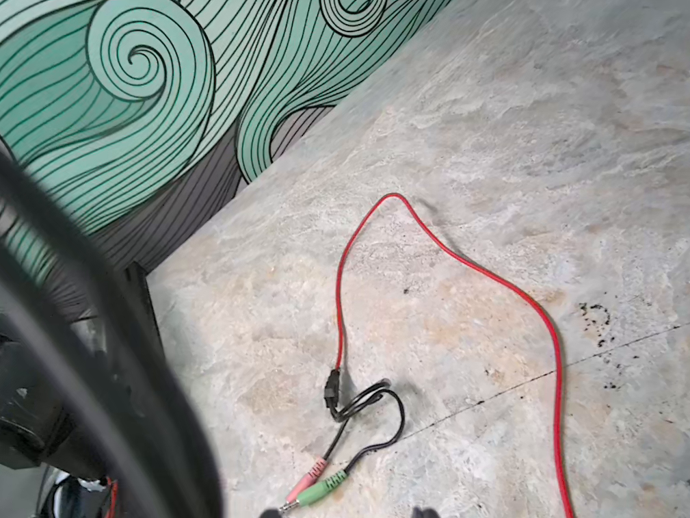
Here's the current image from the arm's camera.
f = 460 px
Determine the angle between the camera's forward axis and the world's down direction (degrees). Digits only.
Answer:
53
